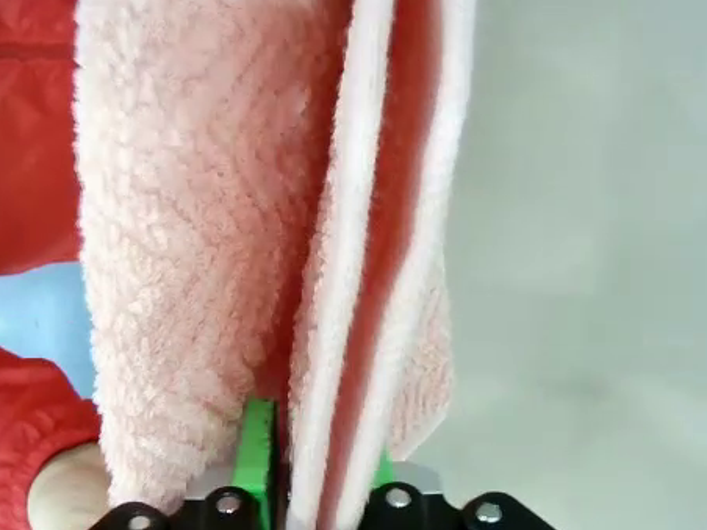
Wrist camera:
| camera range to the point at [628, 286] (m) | 0.476 |
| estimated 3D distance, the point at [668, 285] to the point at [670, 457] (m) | 0.174 |
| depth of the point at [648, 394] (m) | 0.483 |
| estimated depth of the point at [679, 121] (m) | 0.438 |
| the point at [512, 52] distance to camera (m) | 0.476 |
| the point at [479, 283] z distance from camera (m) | 0.520 |
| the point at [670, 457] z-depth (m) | 0.482 |
